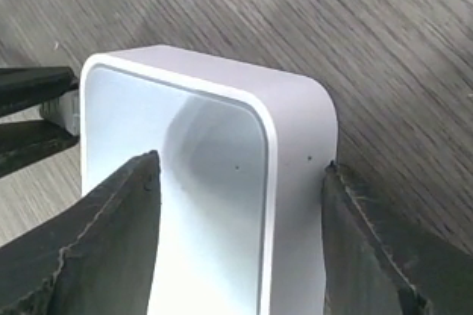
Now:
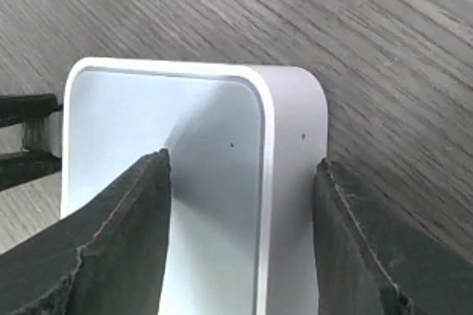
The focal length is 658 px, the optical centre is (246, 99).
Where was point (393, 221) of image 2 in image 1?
on the gripper
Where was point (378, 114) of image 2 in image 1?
[450, 145]
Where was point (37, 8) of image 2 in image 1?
out of view
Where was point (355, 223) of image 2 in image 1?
on the gripper
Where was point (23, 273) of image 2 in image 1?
on the gripper
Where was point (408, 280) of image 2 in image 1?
on the gripper
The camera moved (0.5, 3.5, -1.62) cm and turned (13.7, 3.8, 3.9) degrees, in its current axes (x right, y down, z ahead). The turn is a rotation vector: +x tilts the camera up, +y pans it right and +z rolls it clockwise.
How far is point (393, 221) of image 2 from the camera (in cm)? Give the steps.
In image 1: it moves with the camera, so can't triangulate
Depth ≈ 10.3 cm
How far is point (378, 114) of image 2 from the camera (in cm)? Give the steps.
In image 1: (450, 145)
Lens distortion: small
Corrected for the turn = (450, 145) rotated by (-13.7, -3.8, -3.9) degrees = (419, 293)
Shift in y = 293 − 114 = 179 px
Pixels from centre = 293 − 99 = 194 px
Depth = (focal length × move down − pixels from centre × move ahead) / shift = (658 × 3.5 − 194 × (-1.62)) / 179 = (2303 − (-314.28)) / 179 = 2617.28 / 179 = 14.6 cm
